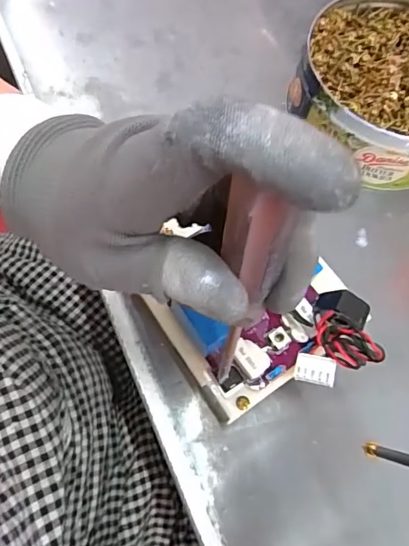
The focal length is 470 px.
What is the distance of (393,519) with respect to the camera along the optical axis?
28.6 cm

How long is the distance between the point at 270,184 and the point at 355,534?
9.92 inches

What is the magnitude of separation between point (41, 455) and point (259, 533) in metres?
0.14

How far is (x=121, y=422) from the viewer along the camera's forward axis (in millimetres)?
446

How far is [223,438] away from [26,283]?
26.4 centimetres

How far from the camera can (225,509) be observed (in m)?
0.28

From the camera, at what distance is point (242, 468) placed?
0.959 feet

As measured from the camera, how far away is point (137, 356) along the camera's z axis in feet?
1.02

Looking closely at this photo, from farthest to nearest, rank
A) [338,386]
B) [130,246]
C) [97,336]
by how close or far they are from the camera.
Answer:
[97,336] > [338,386] > [130,246]

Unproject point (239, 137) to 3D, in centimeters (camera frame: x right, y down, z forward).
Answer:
(0.9, -3.4, 11.7)

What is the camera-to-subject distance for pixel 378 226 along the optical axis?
0.36m

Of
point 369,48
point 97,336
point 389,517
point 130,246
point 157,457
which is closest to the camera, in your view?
point 130,246

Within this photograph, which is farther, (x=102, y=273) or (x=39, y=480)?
(x=39, y=480)

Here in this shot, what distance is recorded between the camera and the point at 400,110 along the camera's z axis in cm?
33.3

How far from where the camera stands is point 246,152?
11.7cm

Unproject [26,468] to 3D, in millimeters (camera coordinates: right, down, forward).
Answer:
(-111, 120, 292)

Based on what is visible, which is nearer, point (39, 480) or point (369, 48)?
point (39, 480)

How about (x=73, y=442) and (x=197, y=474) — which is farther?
(x=73, y=442)

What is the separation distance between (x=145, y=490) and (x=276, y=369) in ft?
0.67

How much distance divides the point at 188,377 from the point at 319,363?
88 mm

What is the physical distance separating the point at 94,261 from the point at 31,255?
1.107ft

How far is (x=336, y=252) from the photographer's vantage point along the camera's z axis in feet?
1.16

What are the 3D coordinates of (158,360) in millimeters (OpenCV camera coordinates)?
(-31, 57, 310)
